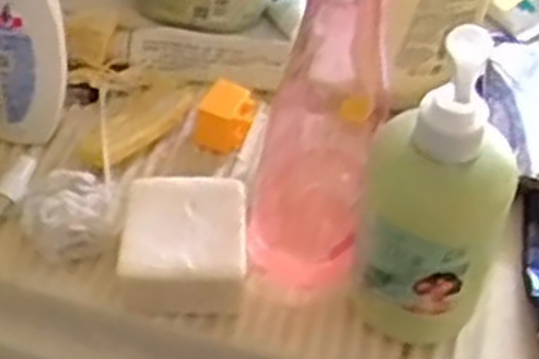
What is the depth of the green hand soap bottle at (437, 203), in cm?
46.7
